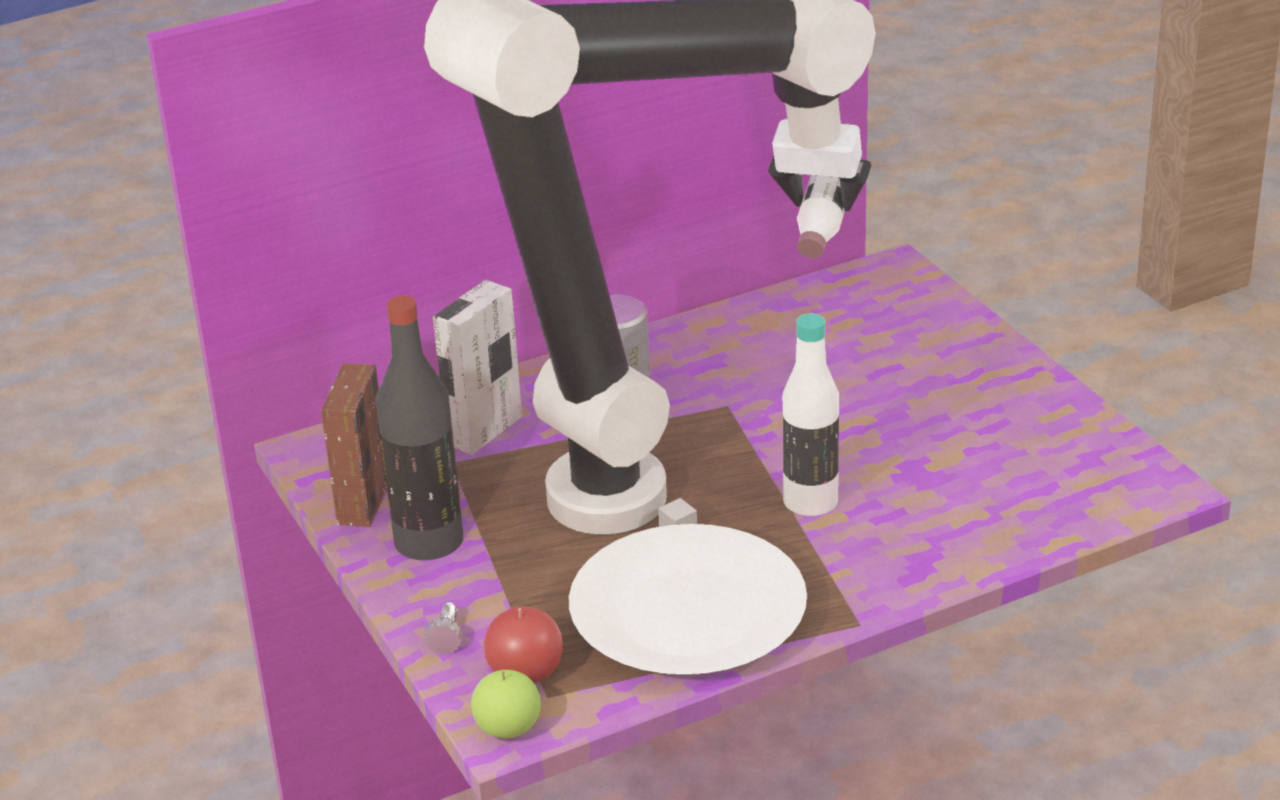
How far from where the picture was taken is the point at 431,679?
2.324 metres

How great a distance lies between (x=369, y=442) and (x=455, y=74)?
1.647 feet

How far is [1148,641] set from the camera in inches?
137.57

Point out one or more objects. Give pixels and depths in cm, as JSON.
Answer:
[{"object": "bolt", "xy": [443, 631], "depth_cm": 233.8}, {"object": "plate", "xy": [687, 599], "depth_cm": 240.4}]

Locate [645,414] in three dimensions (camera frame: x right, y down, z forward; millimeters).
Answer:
(6, 15, 2458)

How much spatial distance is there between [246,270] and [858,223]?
85.8 cm

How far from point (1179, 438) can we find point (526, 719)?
6.581 feet

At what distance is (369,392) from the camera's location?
2506 millimetres

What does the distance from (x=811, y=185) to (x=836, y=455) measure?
1.041ft

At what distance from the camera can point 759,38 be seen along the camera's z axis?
2.330 meters

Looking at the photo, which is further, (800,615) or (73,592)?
(73,592)

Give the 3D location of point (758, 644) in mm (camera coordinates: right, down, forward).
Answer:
(119, 245, 2324)

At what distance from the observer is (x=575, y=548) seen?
2490 millimetres

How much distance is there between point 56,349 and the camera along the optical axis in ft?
14.143

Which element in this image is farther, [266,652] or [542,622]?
[266,652]

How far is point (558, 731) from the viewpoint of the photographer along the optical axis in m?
2.252

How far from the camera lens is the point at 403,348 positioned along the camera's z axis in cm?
236.1

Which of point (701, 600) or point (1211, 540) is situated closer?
point (701, 600)
